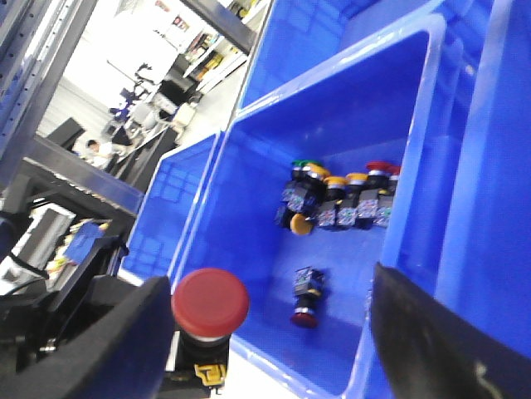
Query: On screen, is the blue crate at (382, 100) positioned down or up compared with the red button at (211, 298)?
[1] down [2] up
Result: [2] up
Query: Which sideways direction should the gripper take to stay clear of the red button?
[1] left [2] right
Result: [2] right
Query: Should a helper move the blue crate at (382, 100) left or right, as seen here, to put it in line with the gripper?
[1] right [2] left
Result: [2] left
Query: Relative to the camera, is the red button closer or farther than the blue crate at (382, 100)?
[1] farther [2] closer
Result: [2] closer
